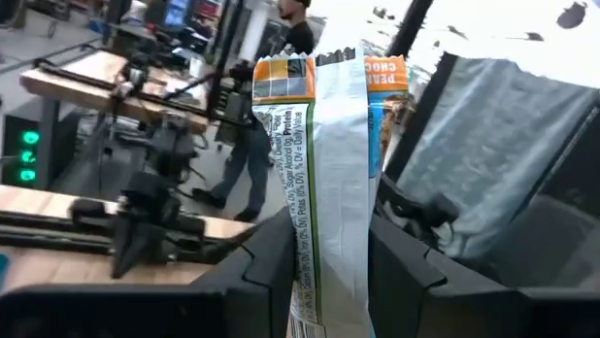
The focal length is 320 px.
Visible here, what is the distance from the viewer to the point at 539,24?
11.369ft

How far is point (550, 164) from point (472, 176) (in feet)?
1.68

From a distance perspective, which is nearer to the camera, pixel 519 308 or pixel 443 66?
pixel 519 308

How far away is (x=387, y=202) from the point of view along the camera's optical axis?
2.819 ft

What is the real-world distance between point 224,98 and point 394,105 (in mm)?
1857

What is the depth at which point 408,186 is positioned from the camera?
2845 millimetres

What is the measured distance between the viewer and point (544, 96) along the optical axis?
2.05m

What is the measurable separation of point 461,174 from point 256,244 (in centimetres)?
273.1

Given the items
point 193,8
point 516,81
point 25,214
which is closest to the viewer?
point 25,214

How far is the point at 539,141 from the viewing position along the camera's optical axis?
2.06 m

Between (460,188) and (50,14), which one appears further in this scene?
(50,14)

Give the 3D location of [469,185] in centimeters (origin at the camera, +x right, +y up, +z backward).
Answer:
(131.6, -12.4, -242.2)

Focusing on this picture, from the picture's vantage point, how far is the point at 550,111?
2016 millimetres

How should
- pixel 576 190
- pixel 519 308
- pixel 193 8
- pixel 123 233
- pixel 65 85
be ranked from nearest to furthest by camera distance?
pixel 519 308
pixel 123 233
pixel 65 85
pixel 576 190
pixel 193 8

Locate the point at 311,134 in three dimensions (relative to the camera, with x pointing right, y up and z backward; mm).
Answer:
(3, 9, -86)

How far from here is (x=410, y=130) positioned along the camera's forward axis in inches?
112.55

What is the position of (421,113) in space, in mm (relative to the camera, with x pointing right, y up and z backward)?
(1082, 496, -2781)

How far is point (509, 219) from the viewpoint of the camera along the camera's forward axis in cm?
212.4

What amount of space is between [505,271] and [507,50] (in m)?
2.95

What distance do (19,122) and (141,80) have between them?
2.849 feet

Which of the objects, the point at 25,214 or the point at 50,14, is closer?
the point at 25,214

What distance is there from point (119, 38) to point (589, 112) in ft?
11.29

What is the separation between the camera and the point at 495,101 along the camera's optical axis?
7.581 feet
